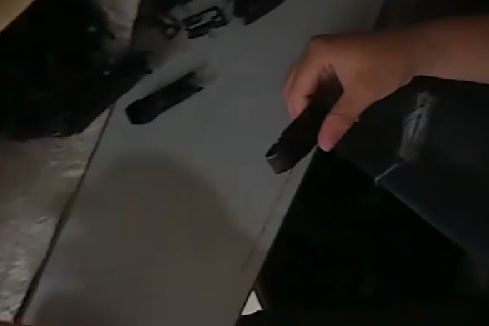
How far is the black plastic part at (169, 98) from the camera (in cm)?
38.4
